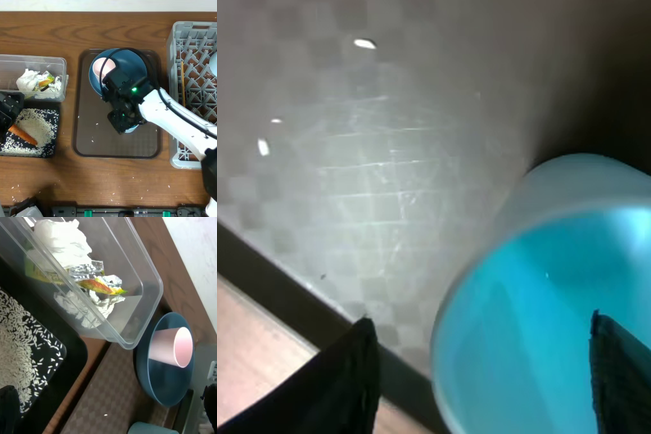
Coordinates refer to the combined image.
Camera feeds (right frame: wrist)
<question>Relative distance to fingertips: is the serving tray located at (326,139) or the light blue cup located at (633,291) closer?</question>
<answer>The closer one is the light blue cup.</answer>
